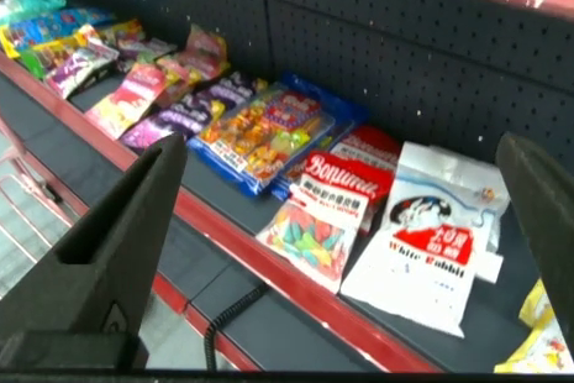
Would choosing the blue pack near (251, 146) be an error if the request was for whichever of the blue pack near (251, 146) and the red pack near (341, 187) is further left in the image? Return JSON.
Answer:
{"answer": "no"}
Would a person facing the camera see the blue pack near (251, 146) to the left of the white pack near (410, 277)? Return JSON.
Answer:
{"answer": "no"}
